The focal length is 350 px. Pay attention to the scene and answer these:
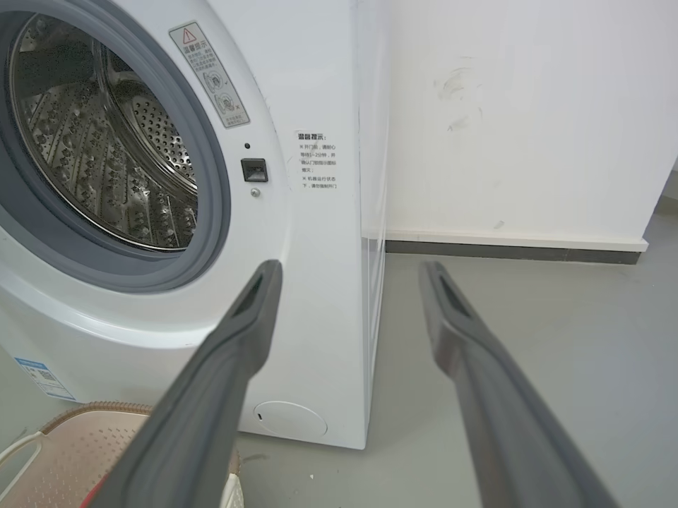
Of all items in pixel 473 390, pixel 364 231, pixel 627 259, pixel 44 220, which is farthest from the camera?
pixel 627 259

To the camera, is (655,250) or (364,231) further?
(655,250)

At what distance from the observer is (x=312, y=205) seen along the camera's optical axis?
12.32 inches

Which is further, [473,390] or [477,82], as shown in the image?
[477,82]

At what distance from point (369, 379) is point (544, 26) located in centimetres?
75.8

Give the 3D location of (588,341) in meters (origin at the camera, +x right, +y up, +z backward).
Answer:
(0.533, -0.188, -0.725)

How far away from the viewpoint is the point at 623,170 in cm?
78.7

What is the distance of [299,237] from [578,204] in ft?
2.73

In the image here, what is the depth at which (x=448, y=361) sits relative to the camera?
0.296 feet

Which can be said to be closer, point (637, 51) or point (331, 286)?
point (331, 286)

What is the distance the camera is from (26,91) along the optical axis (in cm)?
46.9

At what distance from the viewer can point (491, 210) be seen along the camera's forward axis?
91.4cm

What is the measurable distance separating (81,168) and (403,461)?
768mm

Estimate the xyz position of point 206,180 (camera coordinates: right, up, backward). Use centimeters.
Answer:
(-12.8, 7.1, -33.7)

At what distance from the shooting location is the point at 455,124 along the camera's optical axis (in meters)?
0.81

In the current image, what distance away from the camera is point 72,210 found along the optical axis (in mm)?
511

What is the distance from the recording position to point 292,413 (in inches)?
20.63

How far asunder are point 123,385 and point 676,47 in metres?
1.20

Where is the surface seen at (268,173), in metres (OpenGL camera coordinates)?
(-0.065, 0.076, -0.324)

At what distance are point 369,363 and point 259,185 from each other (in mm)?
320

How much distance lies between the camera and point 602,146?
768 mm

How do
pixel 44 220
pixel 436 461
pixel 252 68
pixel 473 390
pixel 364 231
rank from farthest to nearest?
1. pixel 436 461
2. pixel 44 220
3. pixel 364 231
4. pixel 252 68
5. pixel 473 390

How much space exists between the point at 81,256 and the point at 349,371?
384mm
